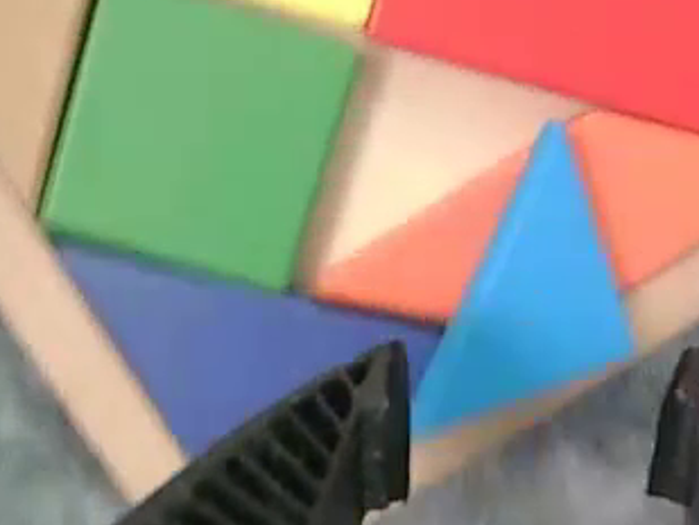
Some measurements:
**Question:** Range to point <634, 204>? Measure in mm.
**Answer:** 145 mm

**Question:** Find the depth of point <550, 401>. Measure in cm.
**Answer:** 15.2 cm

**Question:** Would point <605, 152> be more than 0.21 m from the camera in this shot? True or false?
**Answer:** false

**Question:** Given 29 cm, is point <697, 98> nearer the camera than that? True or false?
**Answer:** true

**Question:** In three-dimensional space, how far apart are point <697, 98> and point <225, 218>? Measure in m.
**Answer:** 0.070 m

